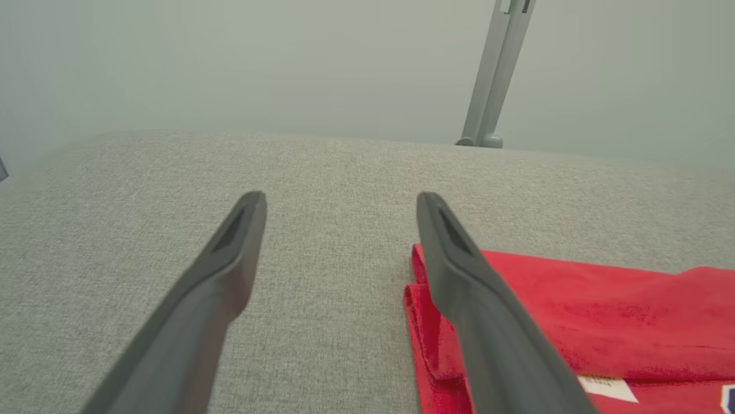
- I need to know which is nearer the camera, the spot at 8,227 or the spot at 210,310.
- The spot at 210,310
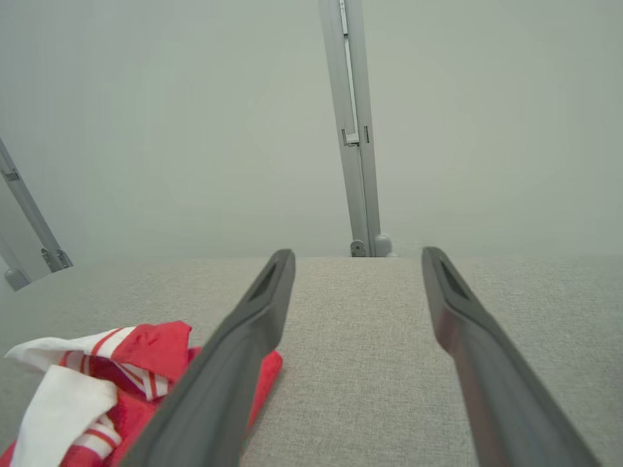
- I need to know which is nearer the camera, the spot at 181,353 or the spot at 43,314.
- The spot at 181,353
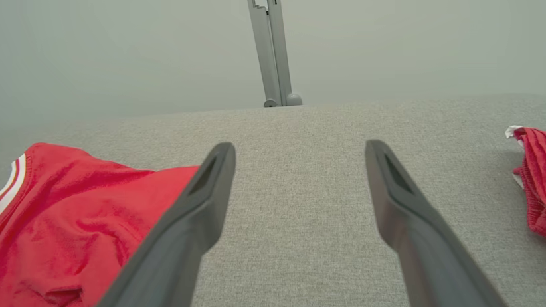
- I need to know which is nearer the camera, the spot at 92,281 or the spot at 425,267.
- The spot at 425,267
